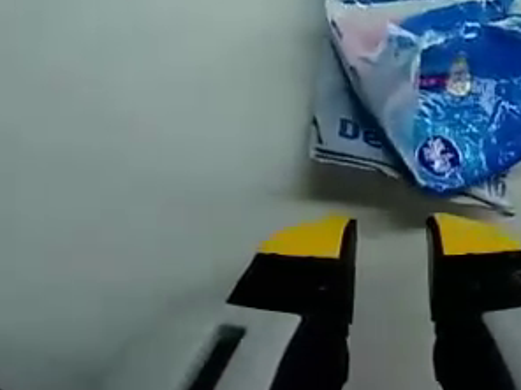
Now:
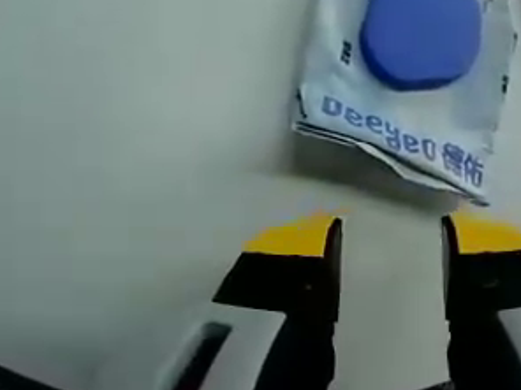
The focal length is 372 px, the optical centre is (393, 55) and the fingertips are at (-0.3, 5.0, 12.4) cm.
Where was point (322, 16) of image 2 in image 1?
[332, 36]
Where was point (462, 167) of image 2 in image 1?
[484, 179]
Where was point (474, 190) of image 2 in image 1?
[499, 201]
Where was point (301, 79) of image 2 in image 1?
[316, 103]
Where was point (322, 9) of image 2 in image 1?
[332, 28]
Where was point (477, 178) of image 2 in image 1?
[501, 188]
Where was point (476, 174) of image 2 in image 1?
[499, 185]
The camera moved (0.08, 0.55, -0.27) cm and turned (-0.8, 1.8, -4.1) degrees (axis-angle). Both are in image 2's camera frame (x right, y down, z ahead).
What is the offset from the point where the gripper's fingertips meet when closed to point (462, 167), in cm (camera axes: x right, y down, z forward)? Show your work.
Same point in image 1: (484, 179)
Lens distortion: too large to triangulate
Depth by eye ≈ 17.2 cm
Right of the camera ≈ 3.3 cm
Down from the camera ≈ 5.5 cm
From the fingertips = (right, down, depth) − fingertips = (3.3, 5.5, 17.2) − (-0.3, 5.0, 12.4) = (3.6, 0.5, 4.8) cm
Between the fingers? no
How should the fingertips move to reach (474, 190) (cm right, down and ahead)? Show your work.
Same point in image 1: (499, 201)
Lens distortion: too large to triangulate
Depth by eye ≈ 16.9 cm
Right of the camera ≈ 3.9 cm
Down from the camera ≈ 6.6 cm
From the fingertips = (right, down, depth) − fingertips = (3.9, 6.6, 16.9) − (-0.3, 5.0, 12.4) = (4.2, 1.6, 4.5) cm
Between the fingers? no
